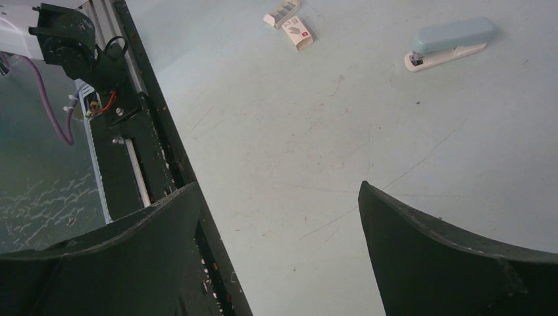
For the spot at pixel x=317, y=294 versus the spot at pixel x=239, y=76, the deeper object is the spot at pixel x=239, y=76.
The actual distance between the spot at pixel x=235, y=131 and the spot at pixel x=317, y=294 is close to 256 mm.
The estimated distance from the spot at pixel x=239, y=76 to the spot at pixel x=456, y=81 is 326 mm.
